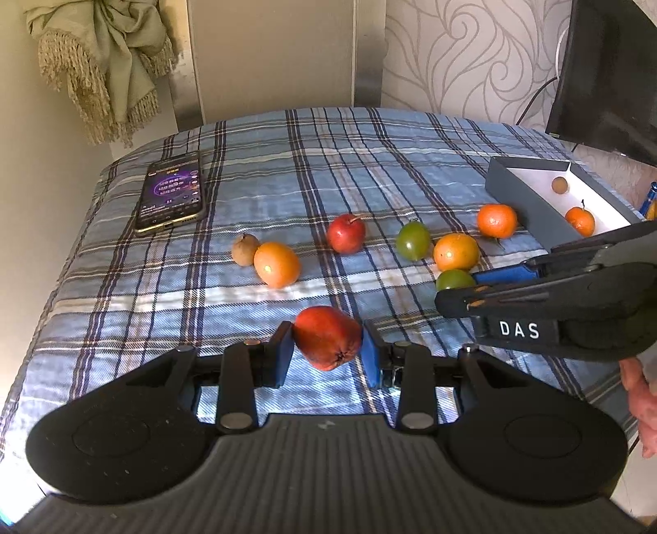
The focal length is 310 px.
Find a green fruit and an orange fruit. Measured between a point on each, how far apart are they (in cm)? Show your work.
Green fruit: at (414, 238), depth ≈ 22.9 cm
Orange fruit: at (277, 265), depth ≈ 20.5 cm
Difference across the image ≈ 10.2 cm
Depth difference = 22.9 − 20.5 = 2.4 cm
Total distance = √(difference across the image² + depth difference²) = √(10.2² + 2.4²) = 10.5 cm
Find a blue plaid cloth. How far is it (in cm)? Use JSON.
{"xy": [128, 297], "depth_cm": 20.7}
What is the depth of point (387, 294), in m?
0.21
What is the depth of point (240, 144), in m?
0.40
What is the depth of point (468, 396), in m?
0.07
